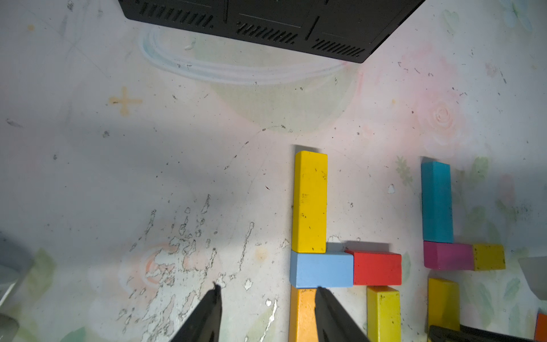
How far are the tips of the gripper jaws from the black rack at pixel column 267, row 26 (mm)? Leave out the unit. 203
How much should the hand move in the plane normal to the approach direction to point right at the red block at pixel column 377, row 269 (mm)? 109 right and 76 down
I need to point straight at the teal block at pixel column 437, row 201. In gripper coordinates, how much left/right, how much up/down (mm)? 199 right and 36 down
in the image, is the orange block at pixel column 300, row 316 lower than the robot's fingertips yes
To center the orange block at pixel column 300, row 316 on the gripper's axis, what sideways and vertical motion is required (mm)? 27 right and 89 down
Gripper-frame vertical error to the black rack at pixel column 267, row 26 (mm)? 126 up
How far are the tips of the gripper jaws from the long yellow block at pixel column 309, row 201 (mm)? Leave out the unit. 99
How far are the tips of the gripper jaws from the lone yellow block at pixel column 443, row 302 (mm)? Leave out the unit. 237
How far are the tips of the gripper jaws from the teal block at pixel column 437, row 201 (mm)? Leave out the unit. 239
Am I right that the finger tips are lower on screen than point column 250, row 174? yes
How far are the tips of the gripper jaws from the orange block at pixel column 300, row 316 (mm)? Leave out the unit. 100
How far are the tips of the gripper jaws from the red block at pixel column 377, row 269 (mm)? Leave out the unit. 151
